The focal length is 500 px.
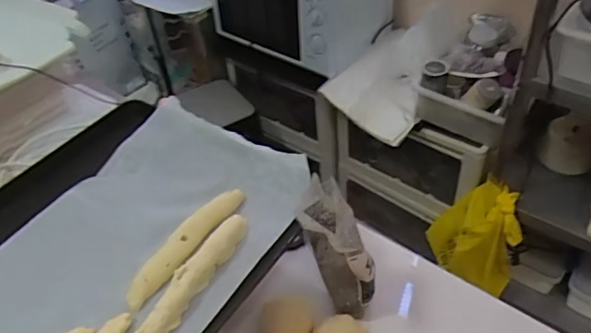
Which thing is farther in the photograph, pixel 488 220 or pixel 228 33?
pixel 228 33

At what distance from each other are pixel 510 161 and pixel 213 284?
0.97 meters

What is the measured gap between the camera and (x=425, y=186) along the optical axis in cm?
147.0

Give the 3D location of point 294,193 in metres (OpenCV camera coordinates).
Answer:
(-0.002, 0.035, 0.645)

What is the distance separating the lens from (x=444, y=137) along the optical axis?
132.7cm

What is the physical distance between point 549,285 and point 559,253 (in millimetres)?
98

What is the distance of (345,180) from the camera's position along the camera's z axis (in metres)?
1.75

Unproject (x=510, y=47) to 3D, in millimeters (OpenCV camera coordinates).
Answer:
(604, -334, 1405)

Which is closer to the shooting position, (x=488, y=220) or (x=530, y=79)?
(x=530, y=79)

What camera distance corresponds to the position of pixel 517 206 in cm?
124.7

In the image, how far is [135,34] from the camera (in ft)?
7.71

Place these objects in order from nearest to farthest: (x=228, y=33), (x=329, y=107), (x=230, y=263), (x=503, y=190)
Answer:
(x=230, y=263), (x=503, y=190), (x=329, y=107), (x=228, y=33)

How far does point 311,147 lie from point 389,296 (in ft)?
3.64

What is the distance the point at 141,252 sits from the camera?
26.19 inches

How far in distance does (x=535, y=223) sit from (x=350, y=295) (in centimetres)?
78.3

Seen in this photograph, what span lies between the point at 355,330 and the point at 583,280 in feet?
3.28

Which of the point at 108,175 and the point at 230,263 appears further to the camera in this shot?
the point at 108,175

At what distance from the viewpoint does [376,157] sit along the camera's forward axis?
60.93 inches

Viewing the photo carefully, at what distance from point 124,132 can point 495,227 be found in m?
0.92

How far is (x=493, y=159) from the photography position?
1.28 m

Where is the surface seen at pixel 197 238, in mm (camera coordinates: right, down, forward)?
(-123, 91, 626)

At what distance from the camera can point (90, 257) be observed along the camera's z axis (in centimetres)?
65.0

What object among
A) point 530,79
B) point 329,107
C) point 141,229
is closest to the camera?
point 141,229
